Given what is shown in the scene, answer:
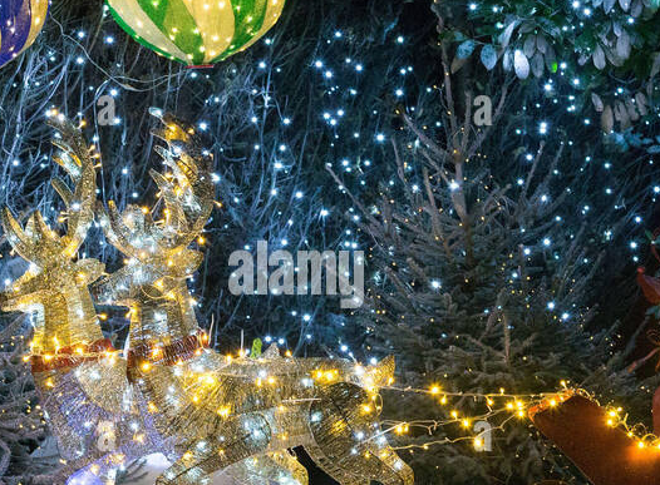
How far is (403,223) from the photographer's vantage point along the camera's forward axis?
12140 mm

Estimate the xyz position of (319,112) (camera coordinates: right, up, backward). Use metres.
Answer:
(-0.11, 1.35, -17.43)

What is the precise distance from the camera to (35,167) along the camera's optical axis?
51.2 ft

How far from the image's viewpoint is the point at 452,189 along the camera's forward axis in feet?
37.2

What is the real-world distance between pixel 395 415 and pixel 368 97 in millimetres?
7490

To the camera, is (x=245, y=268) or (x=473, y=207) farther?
(x=245, y=268)

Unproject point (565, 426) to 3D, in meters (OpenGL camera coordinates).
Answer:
(1.27, -1.00, -8.99)

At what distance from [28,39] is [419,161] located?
475 cm

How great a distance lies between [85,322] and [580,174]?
29.5 ft

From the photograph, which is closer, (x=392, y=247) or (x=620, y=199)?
(x=392, y=247)

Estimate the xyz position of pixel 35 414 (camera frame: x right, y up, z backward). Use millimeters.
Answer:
(-1815, -1059, -10196)

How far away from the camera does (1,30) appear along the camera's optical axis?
905cm

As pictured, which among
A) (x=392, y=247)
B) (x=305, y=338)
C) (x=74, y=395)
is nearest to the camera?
(x=74, y=395)

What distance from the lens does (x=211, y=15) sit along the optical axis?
28.4 feet

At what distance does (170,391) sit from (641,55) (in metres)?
3.88

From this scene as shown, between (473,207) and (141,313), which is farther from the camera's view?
(473,207)

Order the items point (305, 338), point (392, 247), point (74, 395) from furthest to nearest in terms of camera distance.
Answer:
point (305, 338) → point (392, 247) → point (74, 395)

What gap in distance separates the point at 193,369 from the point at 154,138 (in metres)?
7.04

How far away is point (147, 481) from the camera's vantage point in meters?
11.0

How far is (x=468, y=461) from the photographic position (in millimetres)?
10763

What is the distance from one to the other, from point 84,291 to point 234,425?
1.12 metres

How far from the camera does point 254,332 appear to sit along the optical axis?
1664cm

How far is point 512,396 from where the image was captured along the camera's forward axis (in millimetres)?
9918
